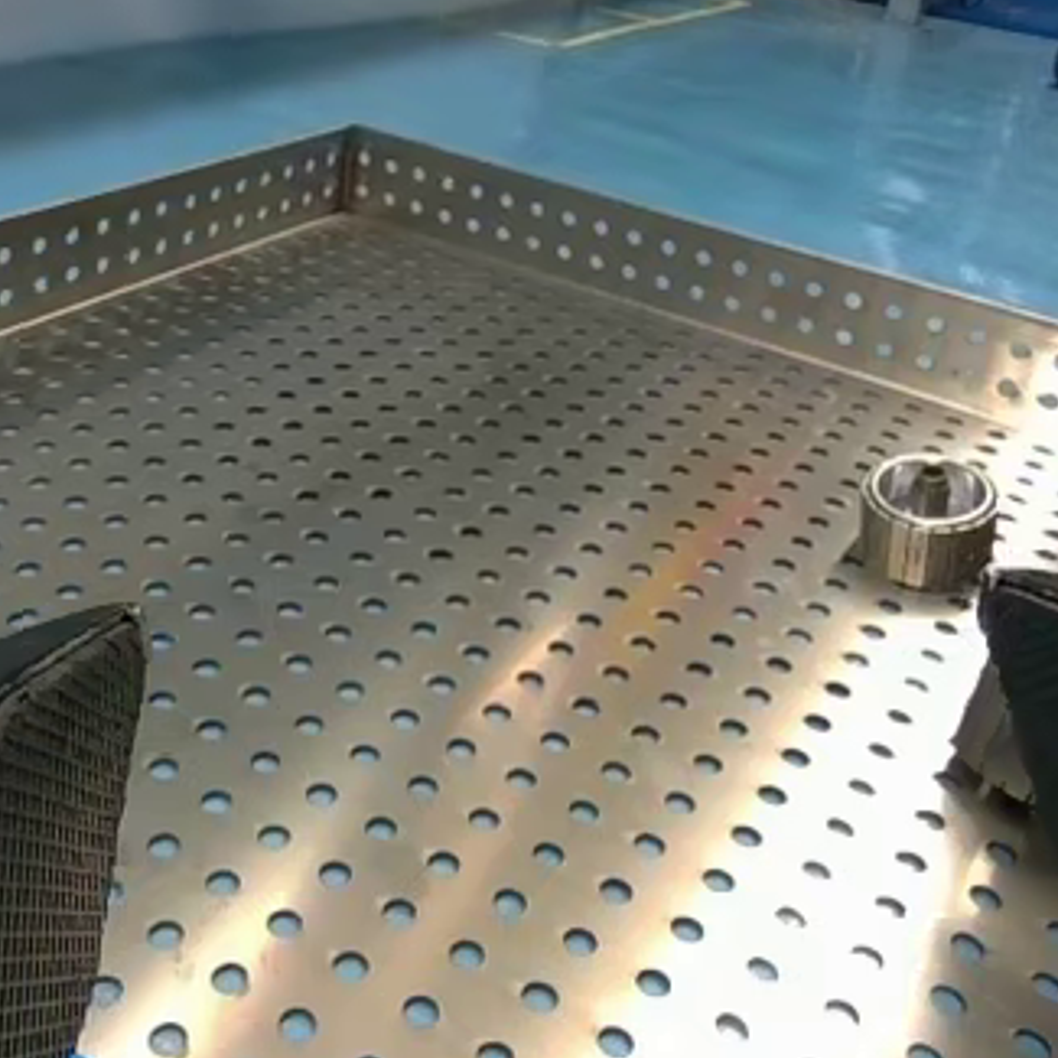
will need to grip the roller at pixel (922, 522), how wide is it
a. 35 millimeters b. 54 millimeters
a. 35 millimeters
